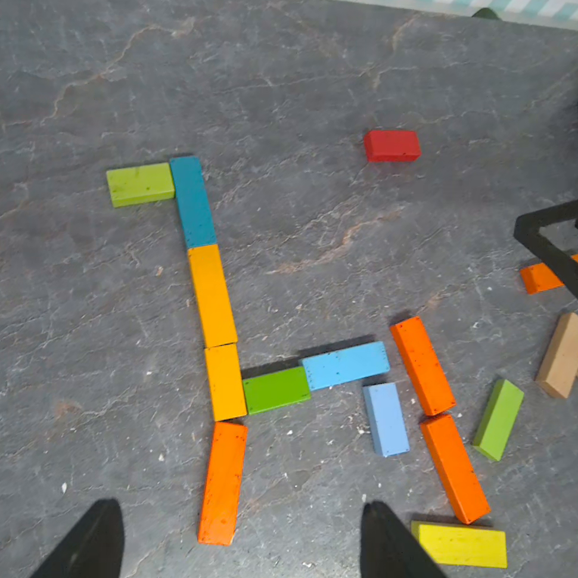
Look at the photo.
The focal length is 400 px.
Prompt: How far do the fingertips need to slide left or right to match up with the teal block at pixel (192,203), in centimeters? Just the number. Positive means left.
Response: 4.3

Prompt: How much farther forward along the gripper's axis is the teal block at pixel (192,203) than the fingertips, in centimeters? Just the number.
Response: 32.3

Prompt: In this picture, the lime block at pixel (139,185) is left of the gripper or right?
Response: left

Prompt: Does the TCP fall short of the lime block at pixel (139,185) after 20 cm along its heading?
Response: Yep.

